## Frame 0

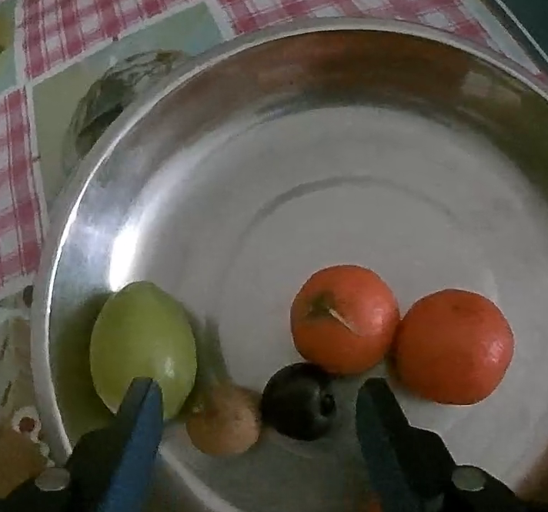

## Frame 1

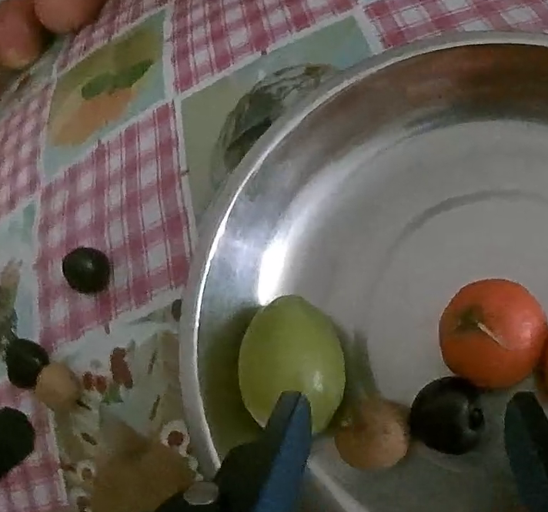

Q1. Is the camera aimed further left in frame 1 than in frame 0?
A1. yes

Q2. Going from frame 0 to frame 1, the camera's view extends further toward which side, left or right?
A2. left

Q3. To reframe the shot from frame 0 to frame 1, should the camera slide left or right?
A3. left

